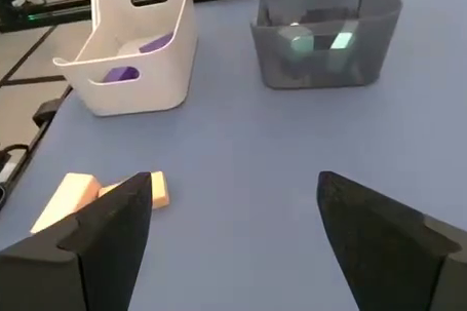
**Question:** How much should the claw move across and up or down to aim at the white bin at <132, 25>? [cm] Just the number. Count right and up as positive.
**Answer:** -11.6, +2.6

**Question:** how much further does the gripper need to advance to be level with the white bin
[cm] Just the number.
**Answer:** 42.8

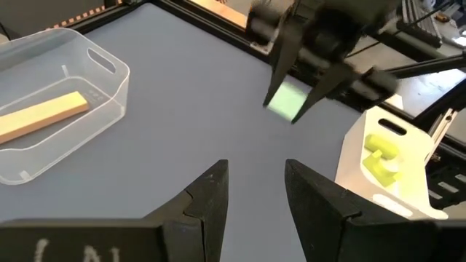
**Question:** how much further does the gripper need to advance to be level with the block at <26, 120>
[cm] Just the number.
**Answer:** 19.3

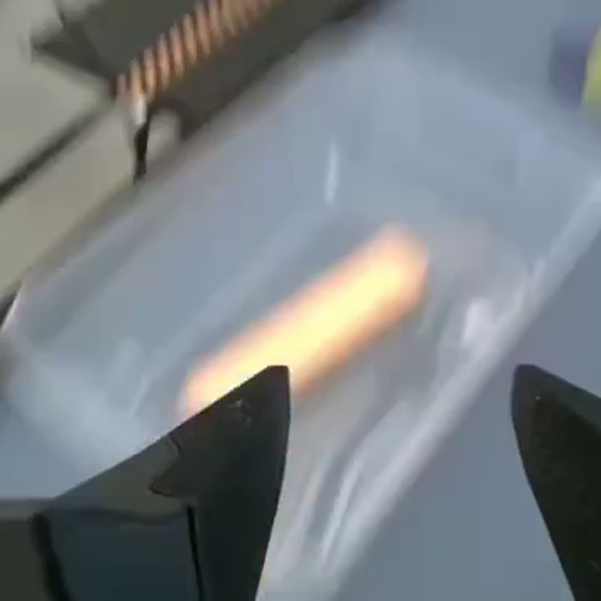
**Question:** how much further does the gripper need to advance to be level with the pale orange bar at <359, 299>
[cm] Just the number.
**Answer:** 12.9

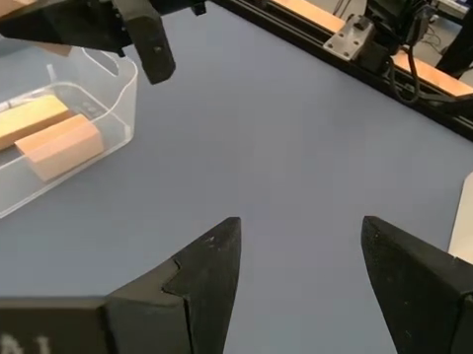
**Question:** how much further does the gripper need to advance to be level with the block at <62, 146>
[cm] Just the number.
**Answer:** 16.3

